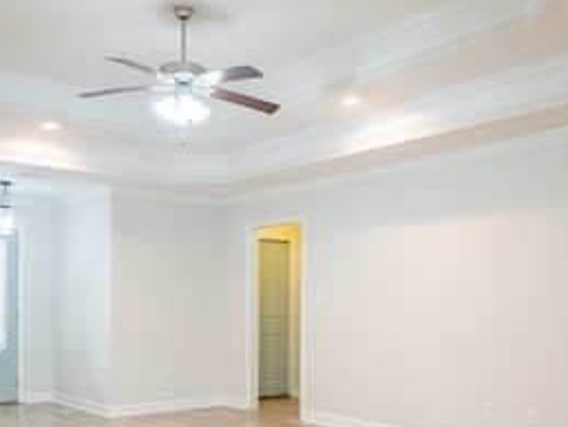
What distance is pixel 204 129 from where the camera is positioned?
651cm

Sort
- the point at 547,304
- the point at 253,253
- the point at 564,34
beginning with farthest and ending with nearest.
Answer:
the point at 253,253
the point at 547,304
the point at 564,34

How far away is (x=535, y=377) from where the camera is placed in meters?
4.96

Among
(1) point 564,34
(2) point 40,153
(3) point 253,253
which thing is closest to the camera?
(1) point 564,34

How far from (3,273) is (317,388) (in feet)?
14.2

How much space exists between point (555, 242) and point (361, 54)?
6.55 ft

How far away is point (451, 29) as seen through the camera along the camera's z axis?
426cm

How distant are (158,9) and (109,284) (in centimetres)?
410

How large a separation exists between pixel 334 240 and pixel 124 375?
2823 mm

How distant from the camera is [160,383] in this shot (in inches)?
307

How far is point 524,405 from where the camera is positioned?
16.4 ft

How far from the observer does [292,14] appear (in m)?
4.30

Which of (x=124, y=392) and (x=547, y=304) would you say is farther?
(x=124, y=392)

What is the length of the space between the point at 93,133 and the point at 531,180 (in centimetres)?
391

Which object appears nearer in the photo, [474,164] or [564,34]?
[564,34]

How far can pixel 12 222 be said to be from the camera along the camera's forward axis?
8457 millimetres

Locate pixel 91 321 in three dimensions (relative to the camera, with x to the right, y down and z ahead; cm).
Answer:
(-222, 130, 799)

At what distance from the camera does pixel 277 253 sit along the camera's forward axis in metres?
9.25

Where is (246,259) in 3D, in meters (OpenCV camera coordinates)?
(-0.43, 0.59, 8.17)

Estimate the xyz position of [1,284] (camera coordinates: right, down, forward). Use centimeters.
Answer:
(-349, 93, 867)

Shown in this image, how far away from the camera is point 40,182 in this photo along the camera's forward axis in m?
7.88

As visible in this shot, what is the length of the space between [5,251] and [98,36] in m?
4.91
